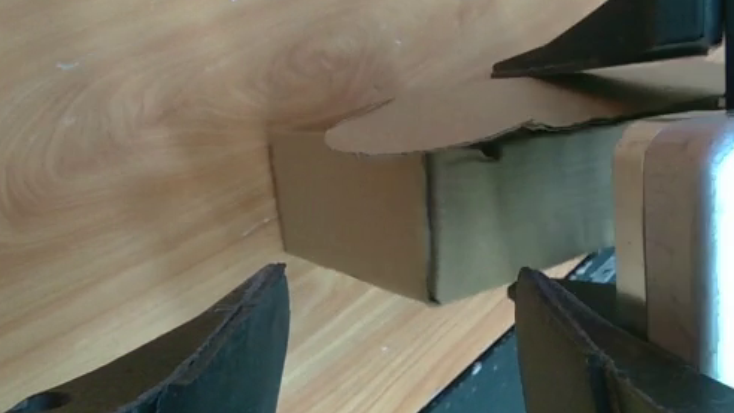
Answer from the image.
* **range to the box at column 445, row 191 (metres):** 0.188
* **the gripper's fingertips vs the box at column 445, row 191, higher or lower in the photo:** lower
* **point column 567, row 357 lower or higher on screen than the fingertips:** lower
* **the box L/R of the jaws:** right
